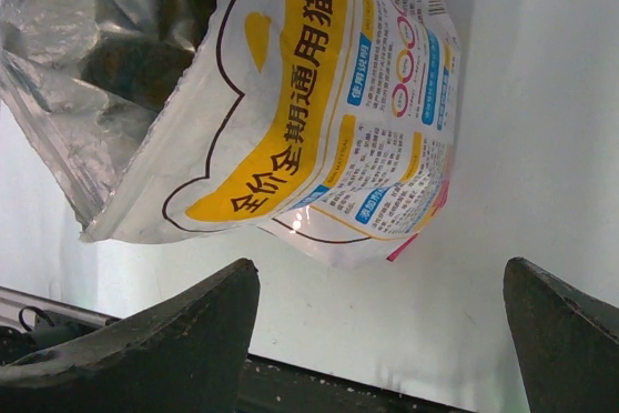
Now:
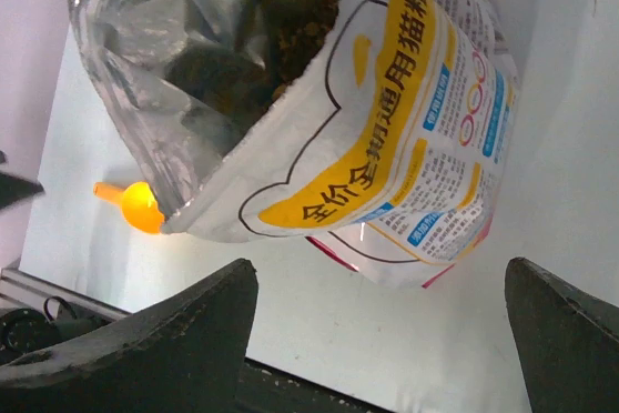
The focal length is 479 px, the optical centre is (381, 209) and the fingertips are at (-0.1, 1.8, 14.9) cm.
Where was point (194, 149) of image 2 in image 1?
[114, 150]
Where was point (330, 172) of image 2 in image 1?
[249, 161]
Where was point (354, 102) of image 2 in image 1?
[258, 86]
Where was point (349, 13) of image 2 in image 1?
out of view
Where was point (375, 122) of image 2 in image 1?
[290, 104]
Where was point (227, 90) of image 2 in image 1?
[158, 81]
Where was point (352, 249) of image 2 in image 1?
[298, 233]
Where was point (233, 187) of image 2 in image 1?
[149, 187]
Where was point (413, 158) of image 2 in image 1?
[341, 136]
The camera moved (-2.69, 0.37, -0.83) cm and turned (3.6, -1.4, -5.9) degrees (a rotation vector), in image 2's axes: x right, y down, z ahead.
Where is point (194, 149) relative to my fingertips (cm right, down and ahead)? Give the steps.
In image 1: (114, 150)
Lens distortion: small
With the camera's turn undone = (114, 150) rotated by (-3.6, 1.4, 5.9) degrees = (137, 155)
Parallax in x = 137 − 194 = -57 px
Pixels from centre = 137 − 381 = -244 px
Depth = (focal length × move right − pixels from centre × move ahead) / parallax = (479 × (-2.69) − (-244) × (-0.83)) / (-57) = (-1288.51 − 202.52) / (-57) = -1491.03 / (-57) = 26.2 cm
Right of the camera = (x − centre x) × depth / focal length = (194 − 381) × 26.2 / 479 = -10.2 cm
Down from the camera = (y − centre y) × depth / focal length = (149 − 209) × 26.2 / 479 = -3.3 cm
Offset = (right, down, depth) − fingertips = (-10.2, -3.3, 26.2) − (-0.1, 1.8, 14.9) = (-10.1, -5.1, 11.3) cm
Between the fingers? no
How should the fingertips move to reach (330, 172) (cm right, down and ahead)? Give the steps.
In image 1: (249, 161)
Lens distortion: small
With the camera's turn undone = (249, 161) rotated by (-3.6, 1.4, 5.9) degrees = (266, 179)
Parallax in x = 266 − 330 = -64 px
Pixels from centre = 266 − 381 = -115 px
Depth = (focal length × move right − pixels from centre × move ahead) / parallax = (479 × (-2.69) − (-115) × (-0.83)) / (-64) = (-1288.51 − 95.45) / (-64) = -1383.96 / (-64) = 21.6 cm
Right of the camera = (x − centre x) × depth / focal length = (330 − 381) × 21.6 / 479 = -2.3 cm
Down from the camera = (y − centre y) × depth / focal length = (172 − 209) × 21.6 / 479 = -1.7 cm
Offset = (right, down, depth) − fingertips = (-2.3, -1.7, 21.6) − (-0.1, 1.8, 14.9) = (-2.2, -3.5, 6.7) cm
Between the fingers? no
